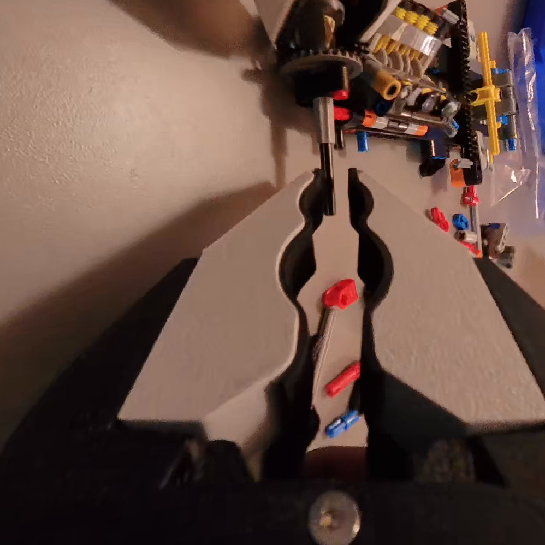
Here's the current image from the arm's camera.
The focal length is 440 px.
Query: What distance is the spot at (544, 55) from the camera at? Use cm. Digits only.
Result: 27.5
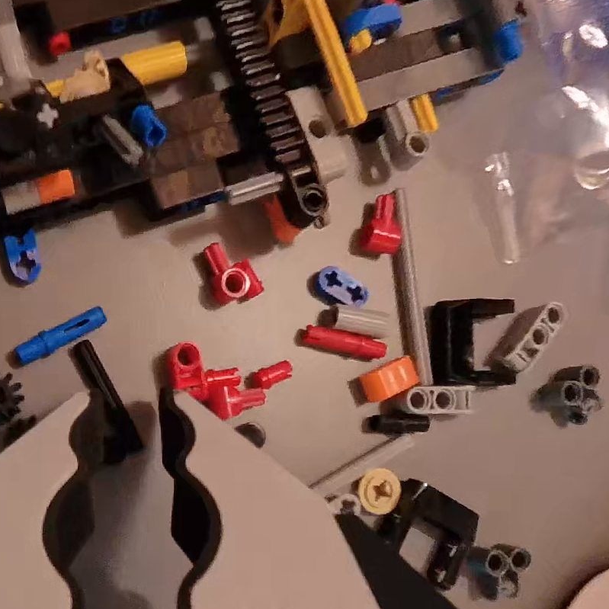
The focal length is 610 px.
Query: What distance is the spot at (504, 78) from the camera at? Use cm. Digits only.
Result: 22.3
